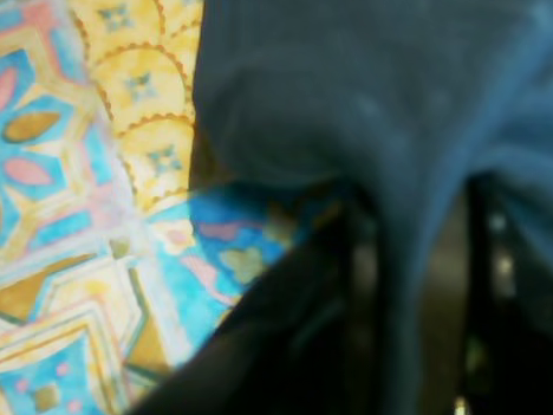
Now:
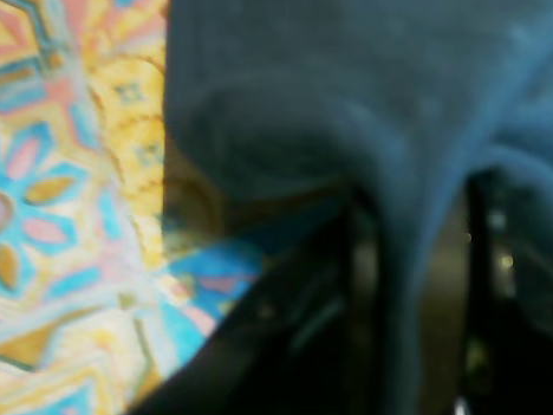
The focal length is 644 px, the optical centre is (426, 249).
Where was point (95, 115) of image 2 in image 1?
[78, 42]
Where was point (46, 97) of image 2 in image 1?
[23, 22]
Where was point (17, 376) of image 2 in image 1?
[4, 330]
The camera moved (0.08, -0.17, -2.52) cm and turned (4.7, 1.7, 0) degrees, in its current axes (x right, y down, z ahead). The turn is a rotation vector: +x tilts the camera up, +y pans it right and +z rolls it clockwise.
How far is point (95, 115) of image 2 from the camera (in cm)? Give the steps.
In image 1: (78, 42)
Lens distortion: small
With the camera's turn undone = (78, 42) rotated by (-4.7, -1.7, 0) degrees = (61, 96)
Disparity in x = 61 - 95 = -34 px
Pixels from centre = 61 - 426 = -365 px
Depth = (focal length * move right - pixels from centre * move ahead) / disparity = (644 * 0.08 - (-365) * (-2.52)) / (-34) = (51.52 - 919.8) / (-34) = -868.28 / (-34) = 25.5 cm
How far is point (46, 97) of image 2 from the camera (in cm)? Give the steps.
In image 1: (23, 22)
Lens distortion: small
With the camera's turn undone = (23, 22) rotated by (-4.7, -1.7, 0) degrees = (7, 76)
Disparity in x = 7 - 46 = -39 px
Pixels from centre = 7 - 426 = -419 px
Depth = (focal length * move right - pixels from centre * move ahead) / disparity = (644 * 0.08 - (-419) * (-2.52)) / (-39) = (51.52 - 1055.88) / (-39) = -1004.36 / (-39) = 25.8 cm
